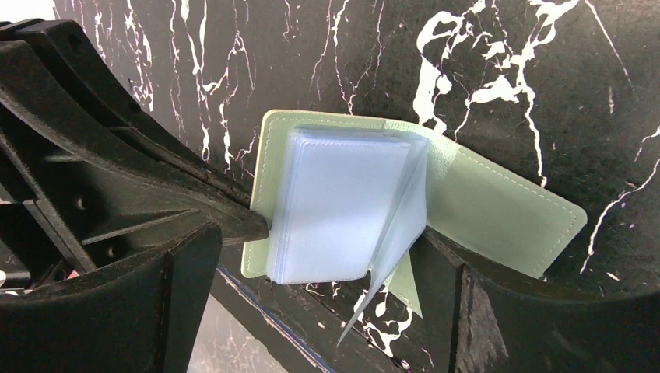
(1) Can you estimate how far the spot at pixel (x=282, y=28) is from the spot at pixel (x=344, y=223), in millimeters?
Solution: 129 millimeters
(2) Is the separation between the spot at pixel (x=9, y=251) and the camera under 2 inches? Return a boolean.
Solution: false
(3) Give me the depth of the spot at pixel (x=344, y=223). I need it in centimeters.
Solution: 18.0 centimeters
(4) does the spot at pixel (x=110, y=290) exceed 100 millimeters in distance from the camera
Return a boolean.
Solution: false
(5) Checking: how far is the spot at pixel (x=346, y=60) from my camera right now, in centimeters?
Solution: 18.8 centimeters
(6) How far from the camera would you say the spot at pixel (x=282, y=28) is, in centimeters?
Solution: 21.1 centimeters
